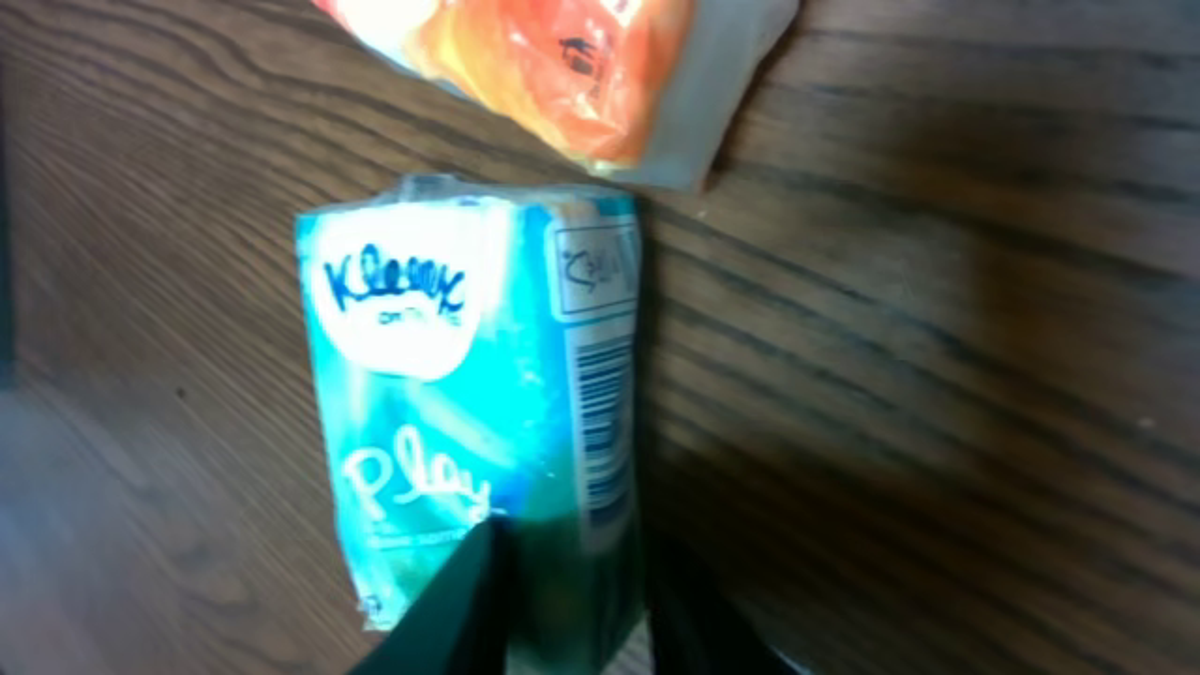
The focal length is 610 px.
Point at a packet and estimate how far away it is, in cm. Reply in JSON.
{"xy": [469, 280], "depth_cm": 7.8}
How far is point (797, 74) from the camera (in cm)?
7.9
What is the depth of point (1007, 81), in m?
0.067
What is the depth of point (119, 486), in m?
0.229
